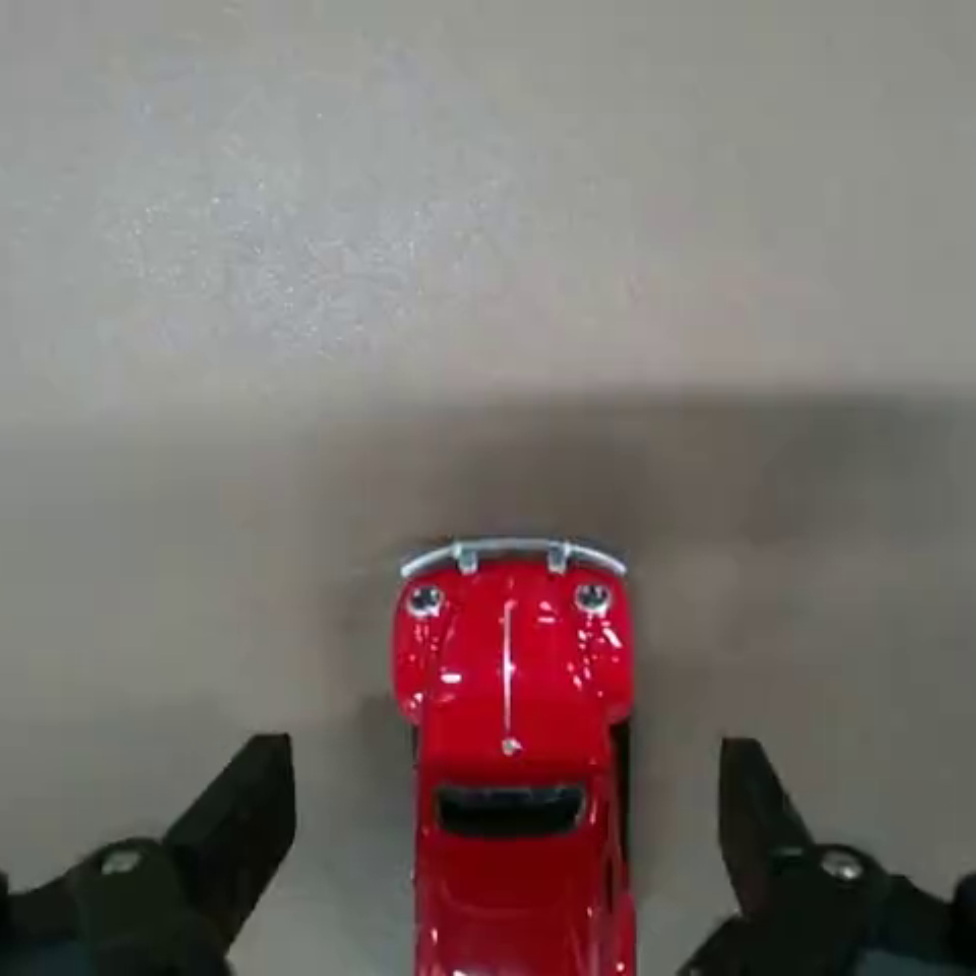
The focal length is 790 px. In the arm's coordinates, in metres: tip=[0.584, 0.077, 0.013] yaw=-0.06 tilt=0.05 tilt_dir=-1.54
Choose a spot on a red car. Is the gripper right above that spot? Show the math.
Red car: at (511, 755)
Spot straight below the gripper: (510, 754)
Error right in the picture: about 0.002 m
Error up in the picture: about 0.010 m
Picture right, in the arm's axes = (cos(yaw), sin(yaw)) = (cos(-0.06), sin(-0.06)) = (0.998, -0.060)
Picture up, in the arm's axes = (-sin(yaw), cos(yaw)) = (0.060, 0.998)
Move = error right * picture right + error up * picture up = 0.002 * (0.998, -0.060) + 0.010 * (0.060, 0.998) = (0.003, 0.010) m
Target = tip + move = (0.584, 0.077) + (0.003, 0.010) = (0.587, 0.087) m
Distance to move = sqrt(0.003^2 + 0.010^2) = 0.010 m
Lined up (within 0.02 m)? 0.010 < 0.02, so yes
